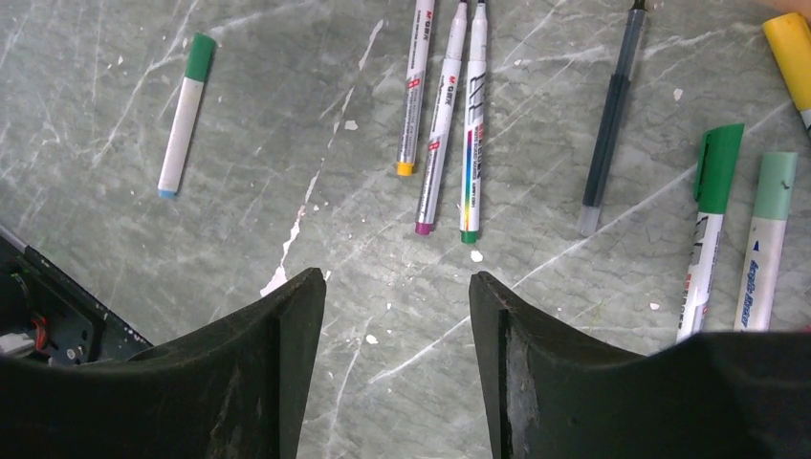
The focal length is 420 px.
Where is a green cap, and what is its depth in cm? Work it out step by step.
Location: (722, 139)
Endpoints: (706, 212), (725, 125)
Apparent span = sqrt((725 - 706)**2 + (212 - 125)**2) = 89 px
Real span ~ 4.0 cm
Distance from the camera = focal length * real span / apparent span = 420 * 4.0 / 89 = 18.9 cm
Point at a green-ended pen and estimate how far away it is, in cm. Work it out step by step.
Location: (204, 43)
Endpoints: (164, 197), (206, 35)
Apparent span = sqrt((206 - 164)**2 + (197 - 35)**2) = 167 px
Real span ~ 12.2 cm
Distance from the camera = focal length * real span / apparent span = 420 * 12.2 / 167 = 30.7 cm
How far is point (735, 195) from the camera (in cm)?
19.8
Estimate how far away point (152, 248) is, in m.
0.340
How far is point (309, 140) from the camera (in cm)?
27.2
